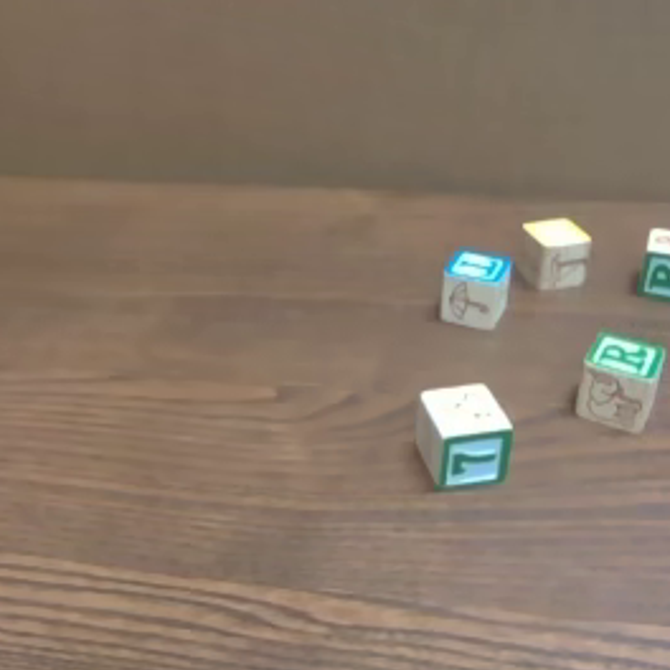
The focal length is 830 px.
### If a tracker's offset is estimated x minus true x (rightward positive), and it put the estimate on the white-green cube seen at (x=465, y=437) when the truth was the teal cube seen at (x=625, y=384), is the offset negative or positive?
Negative

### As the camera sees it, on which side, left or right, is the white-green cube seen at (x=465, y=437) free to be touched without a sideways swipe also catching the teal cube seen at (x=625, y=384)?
Left

